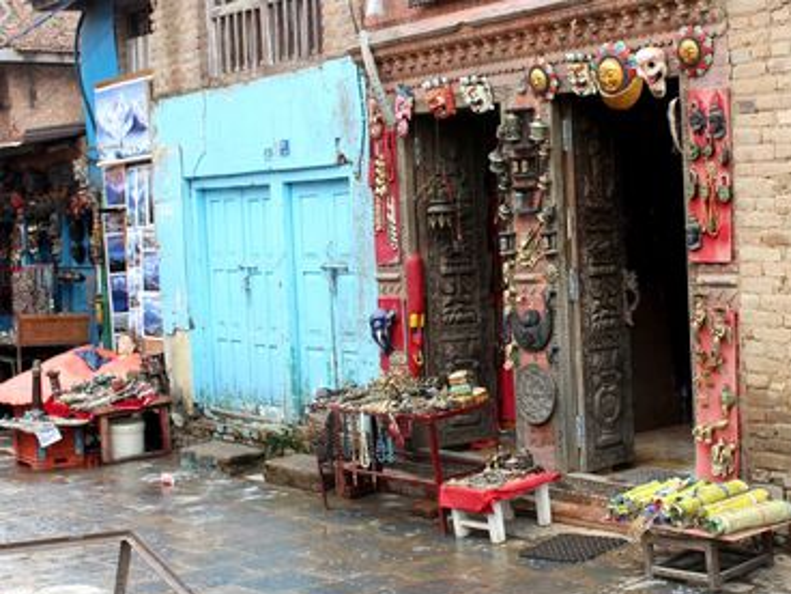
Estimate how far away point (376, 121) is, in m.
12.023
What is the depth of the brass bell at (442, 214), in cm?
1187.5
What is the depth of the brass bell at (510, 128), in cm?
1047.7
